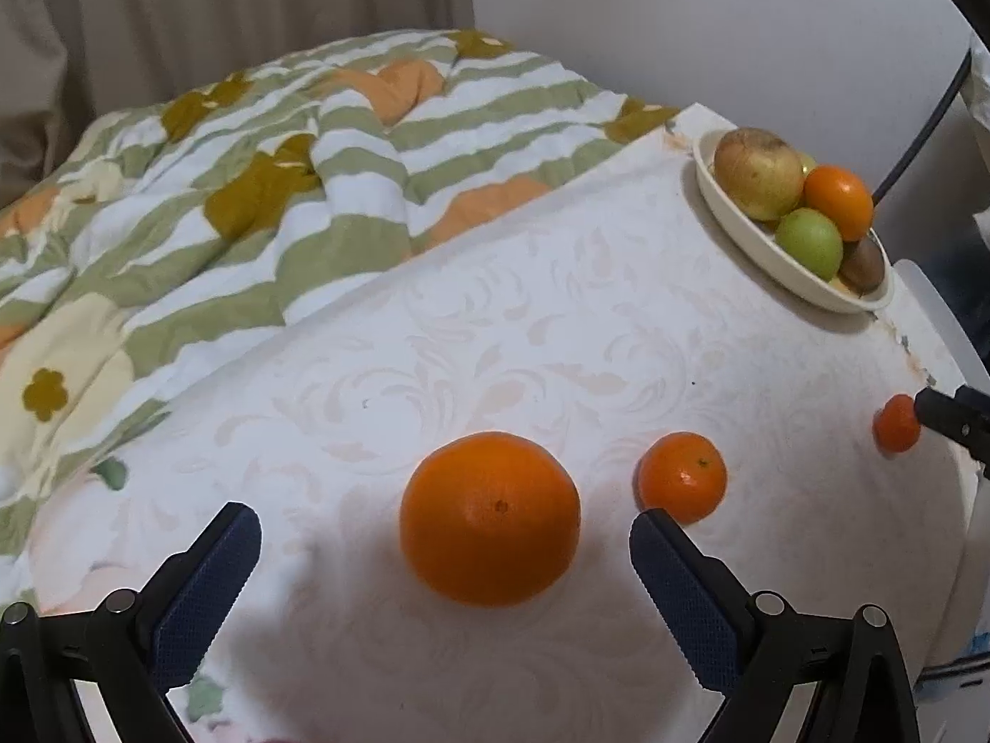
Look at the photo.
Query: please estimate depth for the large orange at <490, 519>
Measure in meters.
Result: The camera is 0.118 m from the large orange at <490, 519>.
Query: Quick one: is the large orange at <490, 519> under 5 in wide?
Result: yes
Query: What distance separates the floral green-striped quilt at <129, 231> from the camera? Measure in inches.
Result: The depth is 19.2 in.
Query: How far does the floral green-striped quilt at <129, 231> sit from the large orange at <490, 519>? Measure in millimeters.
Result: ~652 mm
